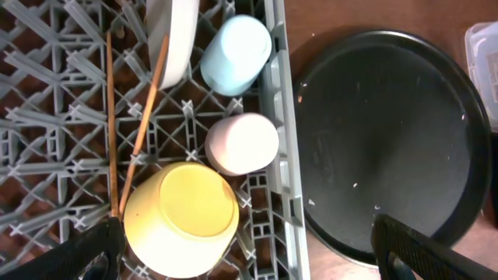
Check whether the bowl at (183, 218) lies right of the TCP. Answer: Nope
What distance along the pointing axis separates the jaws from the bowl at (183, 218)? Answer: Approx. 10.4 cm
